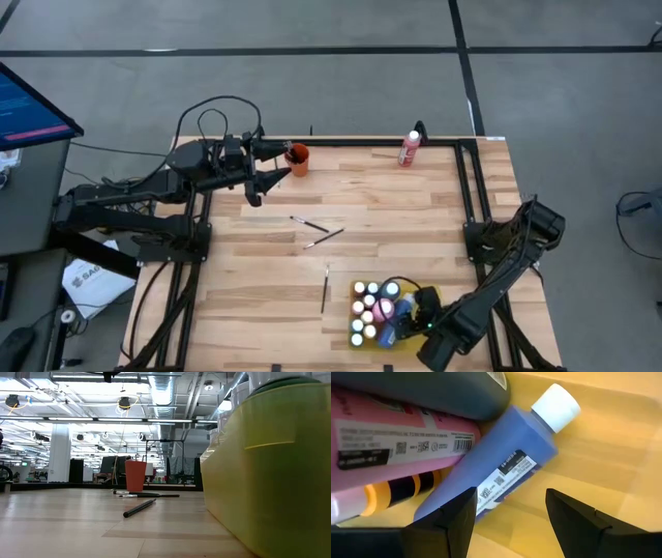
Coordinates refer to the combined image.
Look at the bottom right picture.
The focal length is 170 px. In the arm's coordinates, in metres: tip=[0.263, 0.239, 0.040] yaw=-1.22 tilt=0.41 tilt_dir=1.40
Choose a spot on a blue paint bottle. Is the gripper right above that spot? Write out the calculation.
Blue paint bottle: at (502, 475)
Where the gripper would land: (515, 491)
Error right in the picture ≈ -0.009 m
Error up in the picture ≈ 0.012 m
Picture right, in the arm's axes = (cos(yaw), sin(yaw)) = (cos(-1.22), sin(-1.22)) = (0.344, -0.939)
Picture up, in the arm's axes = (-sin(yaw), cos(yaw)) = (0.939, 0.344)
Move = error right × picture right + error up × picture up = -0.009 × (0.344, -0.939) + 0.012 × (0.939, 0.344) = (0.008, 0.013) m
New position = tip + move = (0.263, 0.239) + (0.008, 0.013) = (0.271, 0.252) m
Length of the move = √(0.008² + 0.013²) = 0.015 m
Lined up (within 0.02 m)? 0.015 < 0.02, so yes
